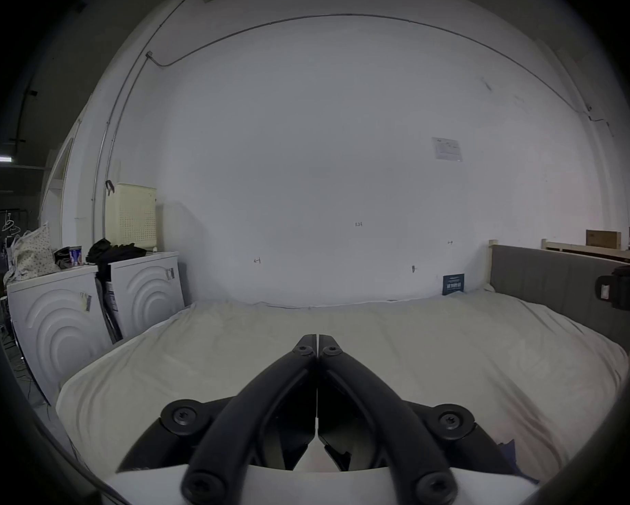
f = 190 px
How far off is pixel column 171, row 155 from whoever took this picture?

124.1 cm from the camera.

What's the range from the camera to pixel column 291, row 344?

The depth is 67.9 cm.

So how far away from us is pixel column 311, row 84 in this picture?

Somewhere near 105.8 cm.

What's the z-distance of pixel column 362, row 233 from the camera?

The camera is 113.3 cm from pixel column 362, row 233.

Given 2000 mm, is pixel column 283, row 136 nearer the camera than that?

yes

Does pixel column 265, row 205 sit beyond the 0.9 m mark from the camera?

yes

